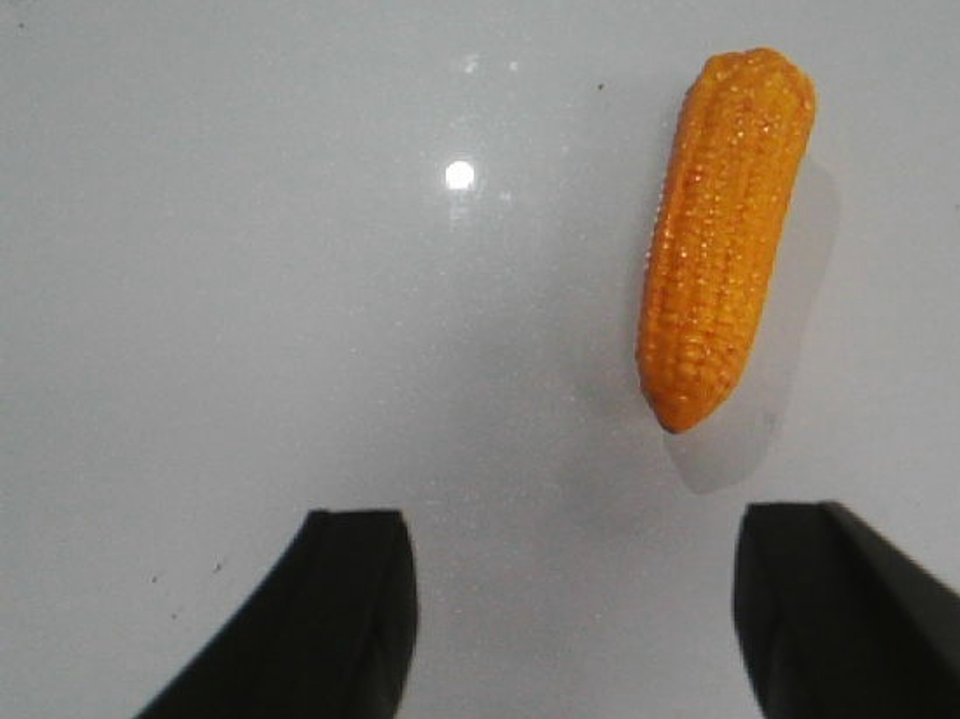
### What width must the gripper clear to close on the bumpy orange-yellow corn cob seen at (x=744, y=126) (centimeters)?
About 4.0 cm across.

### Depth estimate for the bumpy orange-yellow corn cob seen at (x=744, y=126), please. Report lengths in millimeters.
Somewhere near 289 mm.

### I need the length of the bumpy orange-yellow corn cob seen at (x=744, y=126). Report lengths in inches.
I'd put the bumpy orange-yellow corn cob seen at (x=744, y=126) at 5.3 in.

